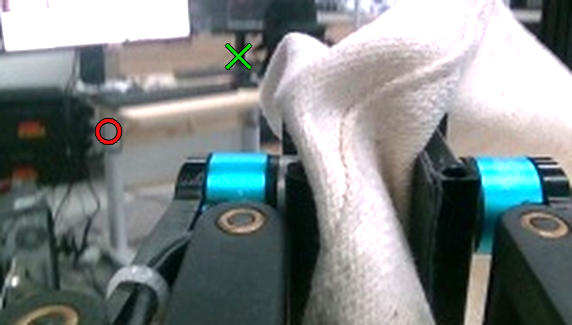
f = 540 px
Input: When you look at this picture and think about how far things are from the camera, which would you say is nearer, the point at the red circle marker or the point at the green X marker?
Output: In the depth comparison of the point at the red circle marker and the point at the green X marker, the closer one is the point at the red circle marker.
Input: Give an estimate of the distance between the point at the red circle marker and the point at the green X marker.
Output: A string stretched from the point at the red circle marker to the point at the green X marker would measure 65 cm.
